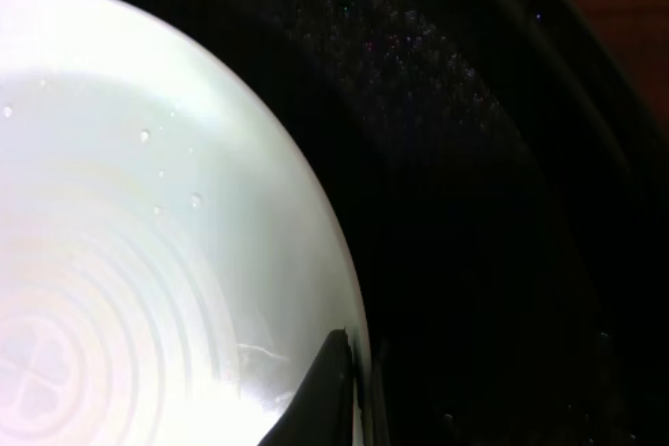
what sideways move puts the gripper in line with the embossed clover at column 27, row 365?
8.8 cm left.
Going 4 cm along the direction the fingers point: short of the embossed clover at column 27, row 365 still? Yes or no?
No.
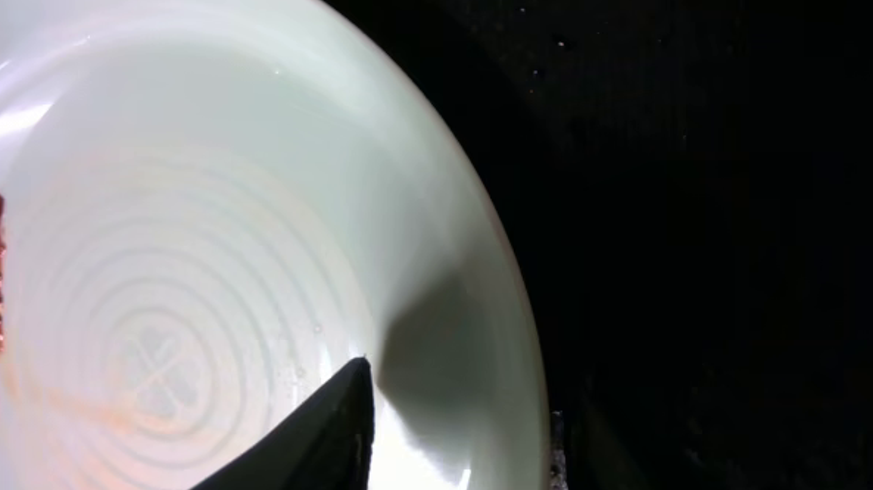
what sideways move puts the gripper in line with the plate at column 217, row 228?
5.4 cm left.
